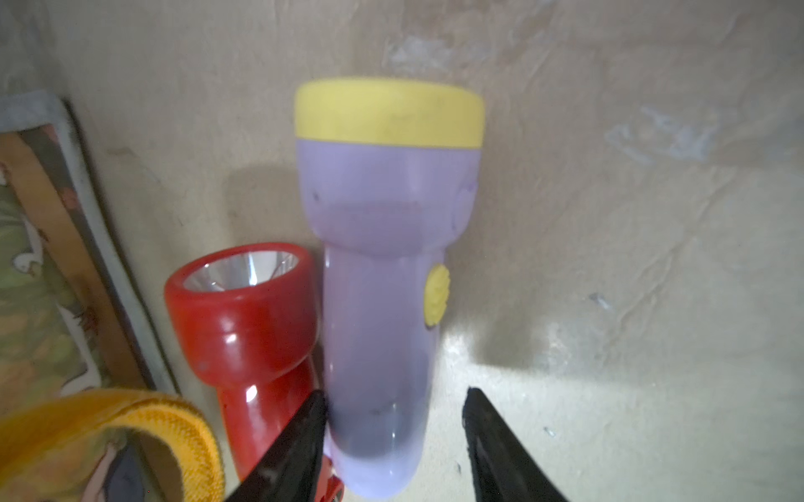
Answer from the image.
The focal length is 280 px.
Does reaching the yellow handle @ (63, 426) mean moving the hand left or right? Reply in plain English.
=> Aligning the TCP with the yellow handle @ (63, 426) requires a shift to the left.
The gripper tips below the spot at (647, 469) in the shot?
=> No.
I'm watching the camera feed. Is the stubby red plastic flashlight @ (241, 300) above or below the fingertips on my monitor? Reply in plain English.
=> The stubby red plastic flashlight @ (241, 300) appears above the fingertips in the shot.
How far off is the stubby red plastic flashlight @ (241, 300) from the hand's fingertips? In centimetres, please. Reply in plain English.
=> From the end effector fingertips to the stubby red plastic flashlight @ (241, 300) it is 6.0 centimeters.
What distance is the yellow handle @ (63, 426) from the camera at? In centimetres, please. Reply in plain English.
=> The camera sees the yellow handle @ (63, 426) at a depth of 8.0 centimeters.
